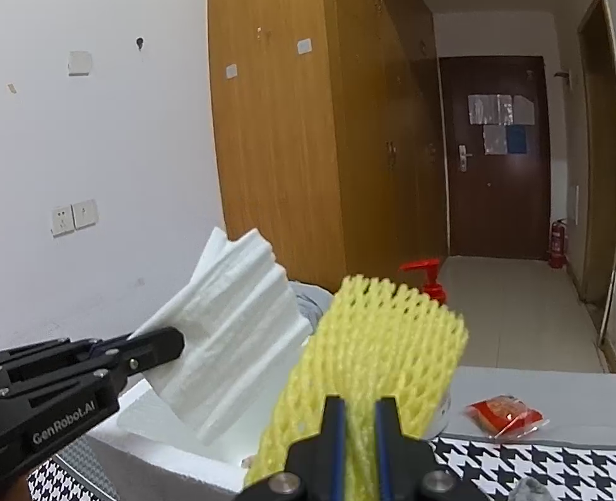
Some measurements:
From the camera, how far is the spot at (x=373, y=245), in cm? 182.3 cm
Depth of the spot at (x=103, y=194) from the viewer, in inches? 47.2 in
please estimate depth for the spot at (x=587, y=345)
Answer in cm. 171.8 cm
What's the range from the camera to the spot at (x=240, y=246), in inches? 9.6 in
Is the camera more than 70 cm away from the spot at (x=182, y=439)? no
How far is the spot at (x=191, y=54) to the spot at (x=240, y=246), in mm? 1599 mm
